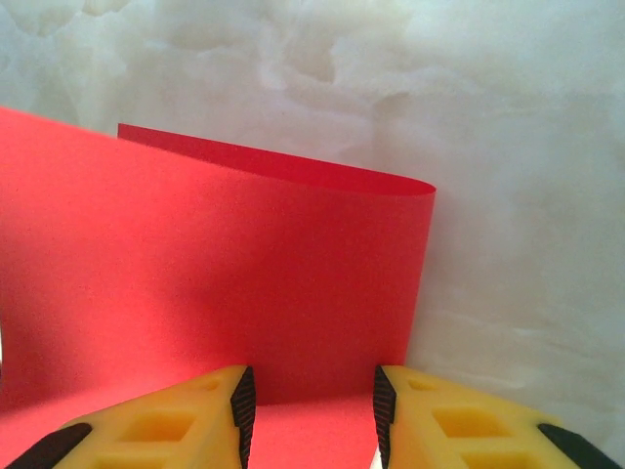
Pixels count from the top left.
The TCP must translate sideways to align with the red paper sheet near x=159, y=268, by 1.4 in to the left.
Counting only the direction the gripper points, the red paper sheet is ahead of the jaw tips by 0.3 in.
